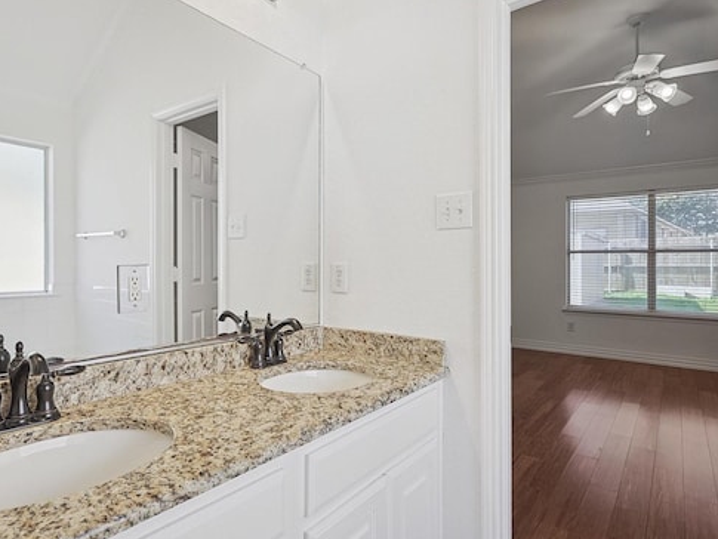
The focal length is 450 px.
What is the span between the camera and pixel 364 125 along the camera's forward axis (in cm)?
181

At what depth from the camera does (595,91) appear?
4.19 meters

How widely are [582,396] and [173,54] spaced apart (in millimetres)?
4204

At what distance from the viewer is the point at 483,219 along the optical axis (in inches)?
59.7

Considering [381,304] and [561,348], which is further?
[561,348]

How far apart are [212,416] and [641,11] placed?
3.68 metres

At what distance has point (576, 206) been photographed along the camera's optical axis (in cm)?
598

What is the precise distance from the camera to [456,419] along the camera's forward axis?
5.24 ft

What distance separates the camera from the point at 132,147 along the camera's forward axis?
1.29m

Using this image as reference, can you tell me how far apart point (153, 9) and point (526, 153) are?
202 inches

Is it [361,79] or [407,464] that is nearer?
[407,464]

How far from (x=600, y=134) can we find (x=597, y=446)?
3.46 m

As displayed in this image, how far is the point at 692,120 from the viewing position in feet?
15.3

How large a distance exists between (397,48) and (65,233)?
133cm

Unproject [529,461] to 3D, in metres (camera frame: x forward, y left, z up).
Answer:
(2.76, -0.98, -1.12)

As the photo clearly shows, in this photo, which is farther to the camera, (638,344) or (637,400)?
(638,344)

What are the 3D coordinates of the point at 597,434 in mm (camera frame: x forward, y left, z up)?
(3242, -1605, -1121)

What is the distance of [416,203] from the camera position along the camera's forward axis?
1.68 metres

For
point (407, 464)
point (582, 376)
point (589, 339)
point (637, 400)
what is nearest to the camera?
point (407, 464)

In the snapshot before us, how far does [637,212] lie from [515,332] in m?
2.08

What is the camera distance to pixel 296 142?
6.14 ft

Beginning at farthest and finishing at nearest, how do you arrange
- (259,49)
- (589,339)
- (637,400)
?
(589,339) > (637,400) > (259,49)

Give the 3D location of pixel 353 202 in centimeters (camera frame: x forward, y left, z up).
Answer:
(185, 3, 28)
